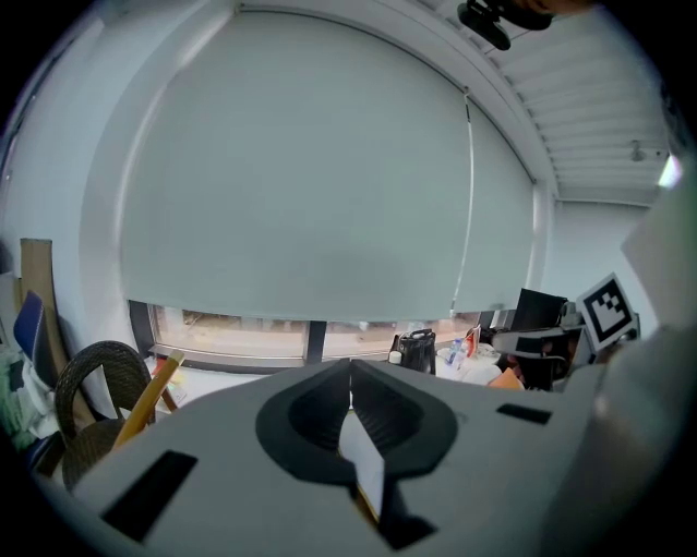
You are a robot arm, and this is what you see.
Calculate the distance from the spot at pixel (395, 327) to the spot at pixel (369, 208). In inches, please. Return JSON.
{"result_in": 35.5}
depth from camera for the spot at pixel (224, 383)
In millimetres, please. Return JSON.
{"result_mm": 590}
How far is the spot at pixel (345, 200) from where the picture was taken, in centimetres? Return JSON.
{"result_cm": 61.0}
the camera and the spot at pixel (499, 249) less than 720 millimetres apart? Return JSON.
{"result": false}
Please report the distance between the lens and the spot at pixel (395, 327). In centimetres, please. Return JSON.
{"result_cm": 119.7}
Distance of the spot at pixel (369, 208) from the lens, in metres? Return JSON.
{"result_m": 0.649}
